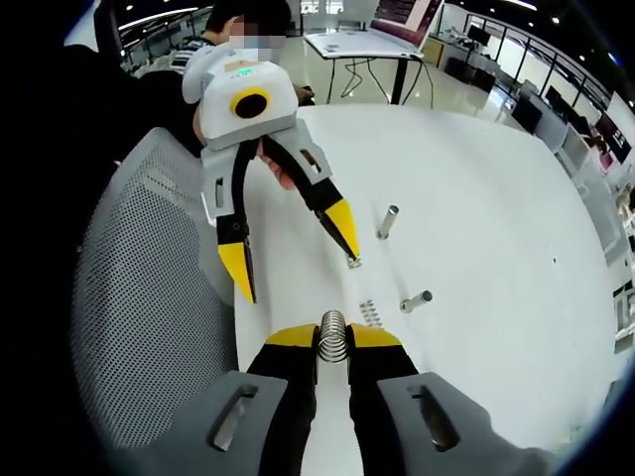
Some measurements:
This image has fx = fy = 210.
Please tell me the depth of the point at x=378, y=337 as seen from the camera. Use mm. A rough figure will do. Reply in plain English.
The depth of the point at x=378, y=337 is 90 millimeters.
Report the depth value at the point at x=223, y=165. Use mm. A rough figure will do. Reply in plain English.
The image puts the point at x=223, y=165 at a depth of 146 millimeters.
how far away is the point at x=402, y=334 from the camera in this shot
Use mm. A rough figure will do. Reply in plain English.
The distance from the camera to the point at x=402, y=334 is 205 millimeters.
I need to know which is nearer the camera, the point at x=160, y=272 or the point at x=455, y=139. Reply in plain English.
Of the point at x=160, y=272 and the point at x=455, y=139, nearest the camera position is the point at x=160, y=272.
Depth to the point at x=385, y=147, please. Use mm. A rough figure will do. Reply in plain English.
The z-distance from the camera to the point at x=385, y=147 is 360 millimeters.
Straight-line distance, the point at x=455, y=139 to the point at x=385, y=147? Use mm. A rough figure will do. Reply in plain English.
The point at x=385, y=147 lies at a distance from the point at x=455, y=139 of about 206 millimeters.
Please report the distance between the lens and the point at x=288, y=335. Use mm. A rough figure will do. Reply in plain English.
From where the picture was taken, the point at x=288, y=335 is about 94 millimeters away.
